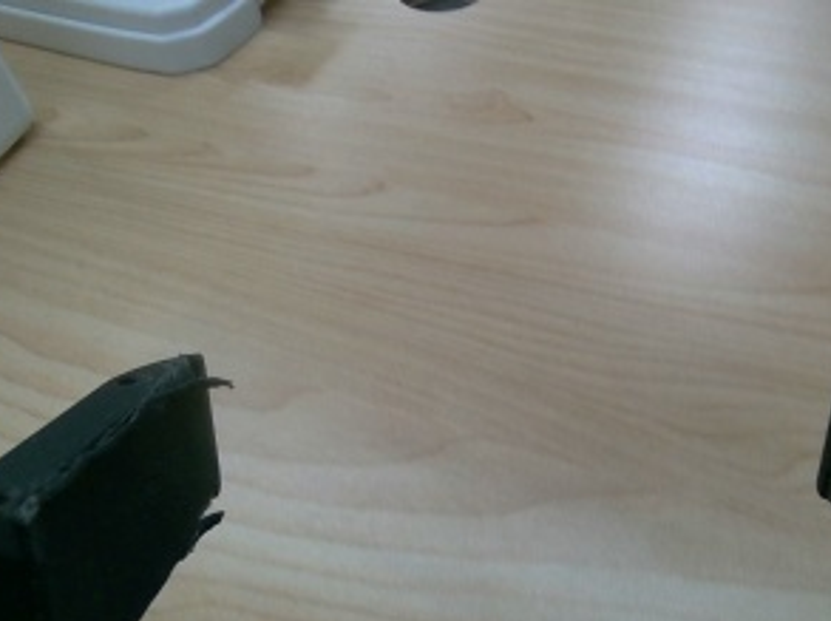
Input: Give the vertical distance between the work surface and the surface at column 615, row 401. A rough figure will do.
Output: 0 cm.
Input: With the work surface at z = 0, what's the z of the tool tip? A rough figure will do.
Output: 7 cm.
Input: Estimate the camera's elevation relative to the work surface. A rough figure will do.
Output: 17 cm.
